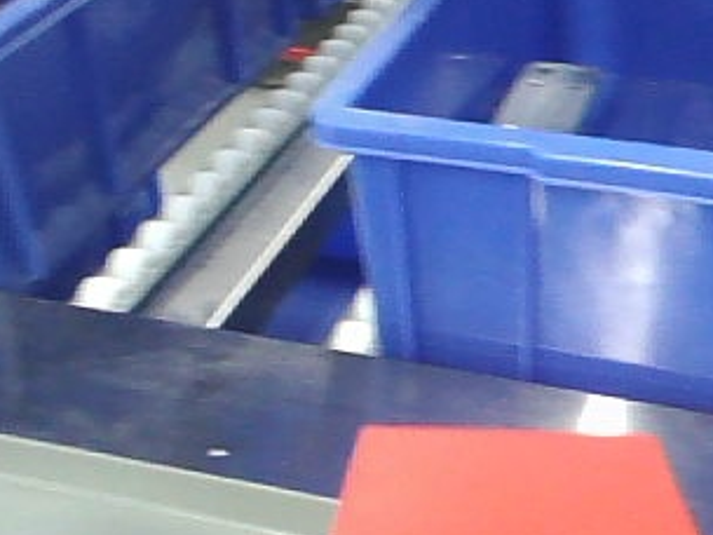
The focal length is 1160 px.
Please tell me whether pixel [552, 470] or pixel [301, 210] is farther from the camera.
Pixel [301, 210].
Which one's nearer, pixel [158, 268] or pixel [592, 526]?
Pixel [592, 526].
Is pixel [505, 158] more in the foreground than pixel [418, 374]? (yes/no)
Yes.
